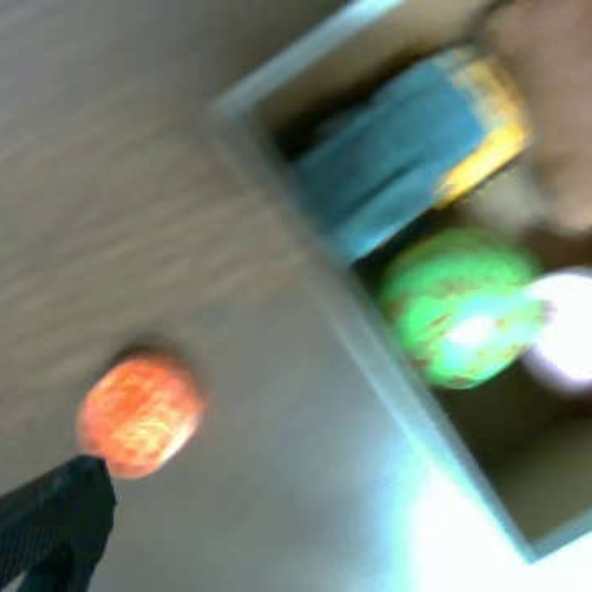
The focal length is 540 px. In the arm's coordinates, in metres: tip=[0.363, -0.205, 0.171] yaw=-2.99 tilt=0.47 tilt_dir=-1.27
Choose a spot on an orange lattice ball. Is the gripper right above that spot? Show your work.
Orange lattice ball: at (143, 405)
Spot straight below the gripper: (372, 363)
Offset right in the picture ~ -0.110 m
Offset up in the picture ~ -0.020 m
Picture right, in the arm's axes = (cos(yaw), sin(yaw)) = (cos(-2.99), sin(-2.99)) = (-0.989, -0.151)
Picture up, in the arm's axes = (-sin(yaw), cos(yaw)) = (0.151, -0.989)
Move = offset right * picture right + offset up * picture up = -0.110 * (-0.989, -0.151) + (-0.020) * (0.151, -0.989) = (0.106, 0.036) m
Goal = tip + move = (0.363, -0.205) + (0.106, 0.036) = (0.469, -0.169) m
Distance to move = sqrt(0.106**2 + 0.036**2) = 0.112 m
Lined up (within 0.02 m)? 0.112 >= 0.02, so no
